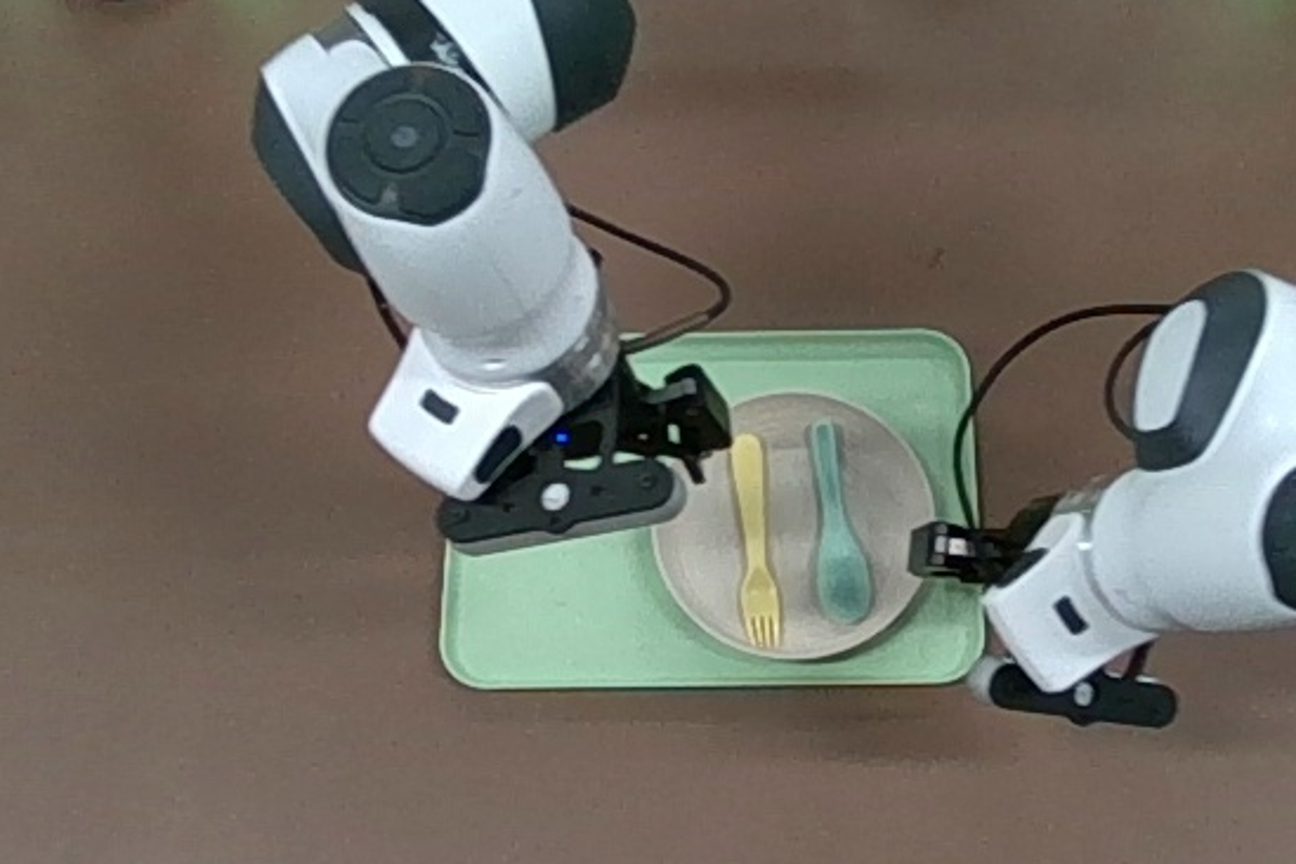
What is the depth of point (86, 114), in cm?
126.5
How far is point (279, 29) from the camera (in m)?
1.291
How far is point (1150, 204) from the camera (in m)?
1.219
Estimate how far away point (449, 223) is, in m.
0.622
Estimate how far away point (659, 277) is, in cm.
120.2
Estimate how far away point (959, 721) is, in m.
1.073
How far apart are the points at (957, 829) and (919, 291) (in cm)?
40.4
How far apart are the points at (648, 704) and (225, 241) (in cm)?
50.3
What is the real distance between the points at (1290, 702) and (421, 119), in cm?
74.3
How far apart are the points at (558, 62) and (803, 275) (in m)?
0.517
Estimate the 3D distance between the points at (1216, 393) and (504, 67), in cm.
36.2
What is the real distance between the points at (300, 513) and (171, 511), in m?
0.095
